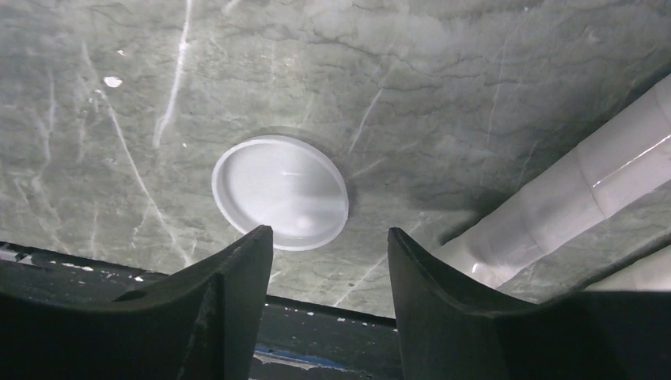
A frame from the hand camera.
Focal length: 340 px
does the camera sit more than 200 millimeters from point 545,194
No

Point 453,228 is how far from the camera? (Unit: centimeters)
Roughly 16.8 centimeters

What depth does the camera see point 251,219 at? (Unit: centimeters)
Roughly 18.4 centimeters

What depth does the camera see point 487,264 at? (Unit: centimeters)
Roughly 14.5 centimeters

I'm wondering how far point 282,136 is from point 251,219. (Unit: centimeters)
Roughly 5.6 centimeters

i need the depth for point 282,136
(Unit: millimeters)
Roughly 150 millimeters

